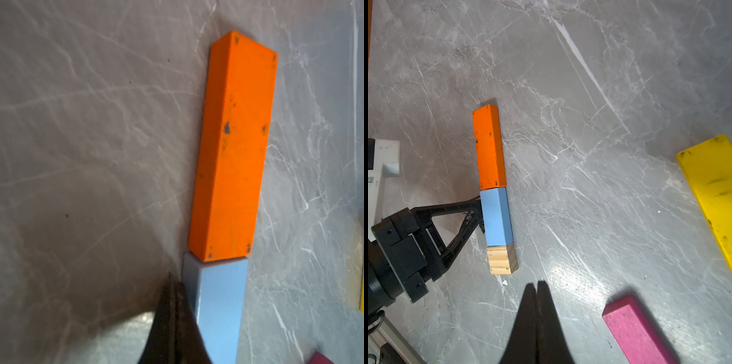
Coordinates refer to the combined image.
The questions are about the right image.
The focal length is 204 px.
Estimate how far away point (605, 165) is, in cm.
18.4
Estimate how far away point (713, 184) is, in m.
0.135
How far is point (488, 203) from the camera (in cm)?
23.3
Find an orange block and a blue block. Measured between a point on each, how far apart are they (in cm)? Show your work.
Orange block: pixel (490, 147), depth ~ 23.1 cm
Blue block: pixel (497, 217), depth ~ 22.8 cm
Difference in the image plane ~ 7.4 cm
Depth difference = 23.1 - 22.8 = 0.3 cm
Total distance = sqrt(difference in the image plane**2 + depth difference**2) = sqrt(7.4**2 + 0.3**2) = 7.4 cm
